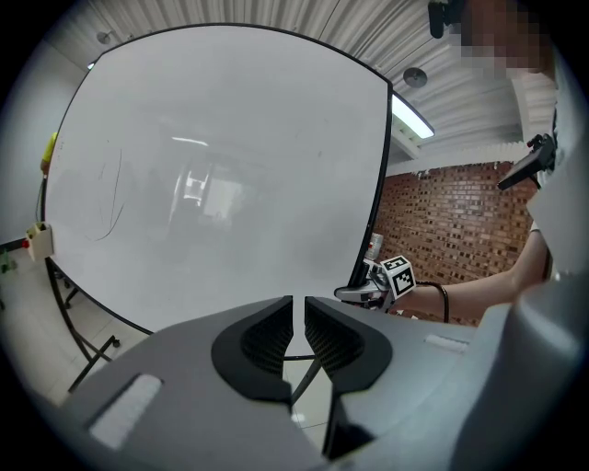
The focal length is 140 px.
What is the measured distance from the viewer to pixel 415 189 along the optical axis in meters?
1.700

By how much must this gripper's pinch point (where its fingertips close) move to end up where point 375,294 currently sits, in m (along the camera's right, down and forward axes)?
(0.174, 0.094, 0.167)

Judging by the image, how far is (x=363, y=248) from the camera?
29.3 centimetres

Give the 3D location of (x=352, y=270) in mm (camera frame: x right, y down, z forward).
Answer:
(131, 94, 303)

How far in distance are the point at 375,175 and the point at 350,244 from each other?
0.162m

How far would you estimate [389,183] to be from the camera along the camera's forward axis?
2227 mm

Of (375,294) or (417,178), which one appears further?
(417,178)

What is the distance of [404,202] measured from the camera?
187.0 centimetres

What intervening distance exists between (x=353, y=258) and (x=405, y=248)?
2039 millimetres

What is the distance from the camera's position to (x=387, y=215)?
2152 millimetres

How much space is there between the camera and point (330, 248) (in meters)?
0.273

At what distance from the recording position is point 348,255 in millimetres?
289

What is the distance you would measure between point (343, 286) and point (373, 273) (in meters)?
0.089

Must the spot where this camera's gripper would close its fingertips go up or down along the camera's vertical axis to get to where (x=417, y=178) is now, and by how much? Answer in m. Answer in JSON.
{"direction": "up", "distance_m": 0.876}

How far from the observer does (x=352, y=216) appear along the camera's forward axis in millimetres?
275

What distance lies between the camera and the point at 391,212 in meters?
2.089

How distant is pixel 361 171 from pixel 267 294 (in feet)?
1.031

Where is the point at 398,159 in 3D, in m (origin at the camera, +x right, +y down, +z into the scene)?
(1.894, -1.318, 2.059)

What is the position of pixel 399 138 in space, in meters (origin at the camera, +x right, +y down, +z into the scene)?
(1.512, -1.354, 1.528)

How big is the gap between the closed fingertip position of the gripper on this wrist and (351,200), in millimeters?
220

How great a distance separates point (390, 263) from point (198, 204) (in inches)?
16.66

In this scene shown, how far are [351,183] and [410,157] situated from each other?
105.17 inches
